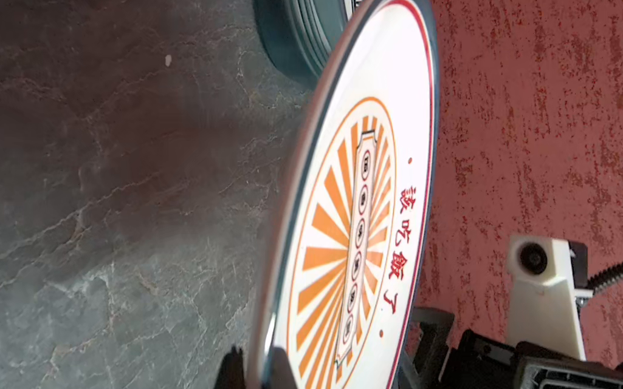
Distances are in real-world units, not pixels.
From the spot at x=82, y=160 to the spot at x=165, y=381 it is 130mm.
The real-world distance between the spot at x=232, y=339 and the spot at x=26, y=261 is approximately 165mm.
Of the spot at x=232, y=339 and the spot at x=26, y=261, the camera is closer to the spot at x=26, y=261.
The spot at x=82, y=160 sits 189mm from the camera.
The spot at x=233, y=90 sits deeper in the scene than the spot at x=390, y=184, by 105mm.
